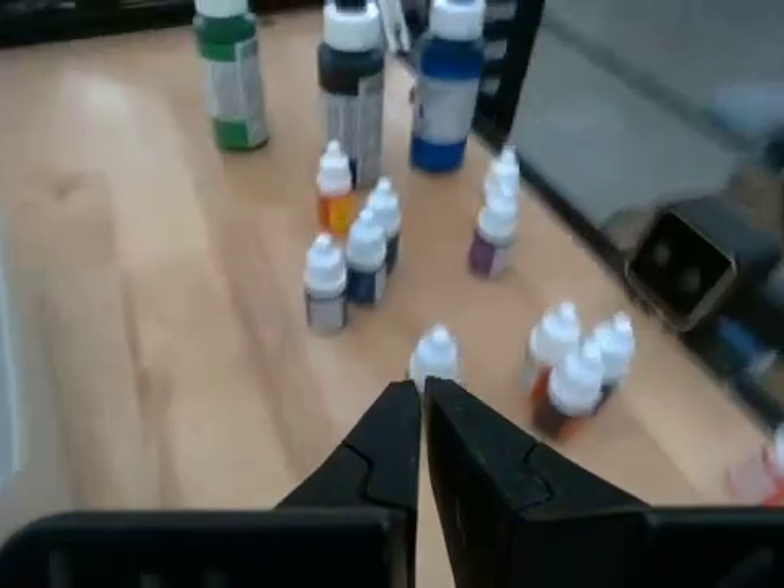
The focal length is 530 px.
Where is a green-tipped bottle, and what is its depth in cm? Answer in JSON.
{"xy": [226, 25], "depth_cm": 27.5}
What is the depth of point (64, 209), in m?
0.296
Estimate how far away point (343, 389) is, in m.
0.227
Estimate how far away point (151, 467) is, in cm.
20.1
